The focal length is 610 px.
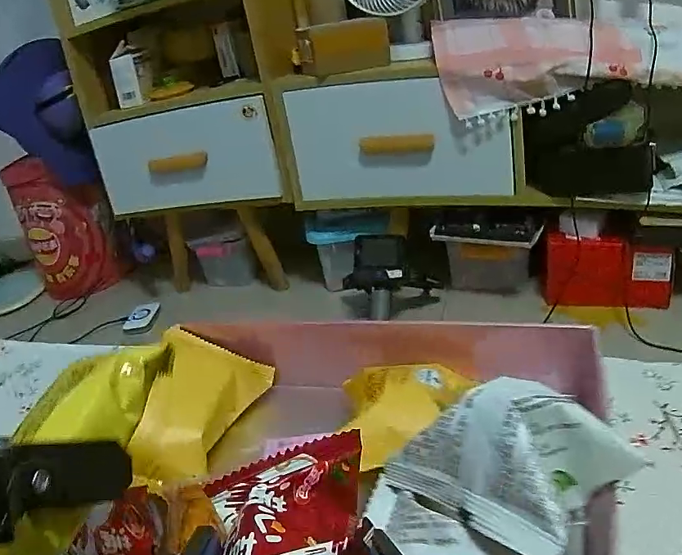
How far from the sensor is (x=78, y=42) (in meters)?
1.040

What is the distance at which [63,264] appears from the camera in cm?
131.8

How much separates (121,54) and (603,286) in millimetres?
950

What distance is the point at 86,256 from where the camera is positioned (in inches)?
51.93

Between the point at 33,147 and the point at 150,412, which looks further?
the point at 33,147

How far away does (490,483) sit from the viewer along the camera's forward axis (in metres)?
0.181

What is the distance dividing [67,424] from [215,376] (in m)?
0.156

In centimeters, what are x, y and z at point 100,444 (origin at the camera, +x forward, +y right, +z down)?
(14.5, -6.2, 4.2)

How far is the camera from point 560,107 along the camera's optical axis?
2.840 ft

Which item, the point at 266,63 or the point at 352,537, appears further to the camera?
the point at 266,63

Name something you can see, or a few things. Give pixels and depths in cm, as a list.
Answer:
- red packet (281, 539): 11.4 cm

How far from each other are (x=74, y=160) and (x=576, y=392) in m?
1.174

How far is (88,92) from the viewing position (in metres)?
1.086

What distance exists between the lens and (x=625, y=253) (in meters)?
0.938

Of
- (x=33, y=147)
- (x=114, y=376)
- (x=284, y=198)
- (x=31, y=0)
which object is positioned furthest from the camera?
(x=31, y=0)

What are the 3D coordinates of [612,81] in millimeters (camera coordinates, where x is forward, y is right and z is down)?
(827, 407, -311)

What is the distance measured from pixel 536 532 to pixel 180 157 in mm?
1003

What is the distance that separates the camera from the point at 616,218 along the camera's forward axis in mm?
967
